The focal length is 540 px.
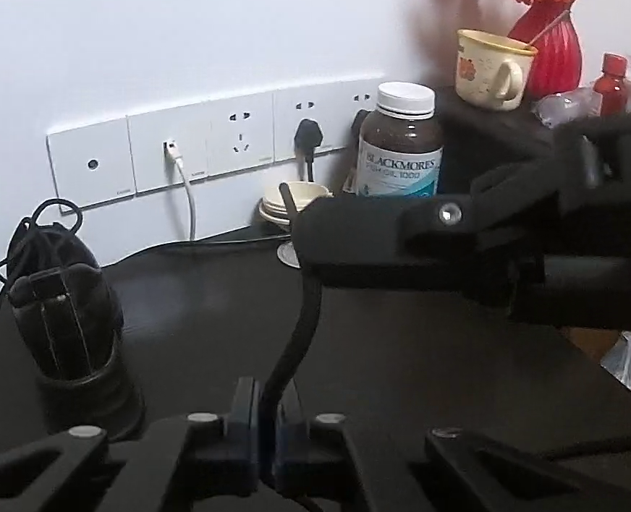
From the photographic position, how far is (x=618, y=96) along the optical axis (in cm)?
53.3

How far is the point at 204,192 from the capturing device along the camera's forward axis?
0.60m

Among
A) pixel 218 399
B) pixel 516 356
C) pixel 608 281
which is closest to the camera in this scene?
pixel 608 281

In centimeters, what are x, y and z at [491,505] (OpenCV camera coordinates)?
(2.6, 3.6, 7.0)

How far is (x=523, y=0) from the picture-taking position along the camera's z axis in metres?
0.59

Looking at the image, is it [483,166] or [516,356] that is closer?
[516,356]

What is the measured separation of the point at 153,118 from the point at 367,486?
20.36 inches

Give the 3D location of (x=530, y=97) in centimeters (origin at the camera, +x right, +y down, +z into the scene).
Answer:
(27.3, -19.7, 62.3)

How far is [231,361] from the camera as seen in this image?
45.8 cm

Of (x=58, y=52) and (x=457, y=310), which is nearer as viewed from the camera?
(x=58, y=52)

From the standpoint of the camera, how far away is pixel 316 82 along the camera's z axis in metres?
0.62

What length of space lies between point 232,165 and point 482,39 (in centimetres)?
32.9

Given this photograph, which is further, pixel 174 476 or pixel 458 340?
pixel 458 340

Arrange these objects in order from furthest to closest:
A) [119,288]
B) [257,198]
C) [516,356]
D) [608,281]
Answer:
[257,198]
[119,288]
[516,356]
[608,281]

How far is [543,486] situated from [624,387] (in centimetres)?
44.9

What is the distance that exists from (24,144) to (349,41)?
0.39 meters

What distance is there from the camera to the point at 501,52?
550mm

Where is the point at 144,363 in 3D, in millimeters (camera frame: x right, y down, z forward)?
(-147, 93, 447)

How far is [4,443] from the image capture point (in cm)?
35.6

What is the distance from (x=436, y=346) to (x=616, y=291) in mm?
347

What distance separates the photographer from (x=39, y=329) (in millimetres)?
322

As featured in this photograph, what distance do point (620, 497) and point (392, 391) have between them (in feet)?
1.24

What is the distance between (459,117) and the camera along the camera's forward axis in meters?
0.60
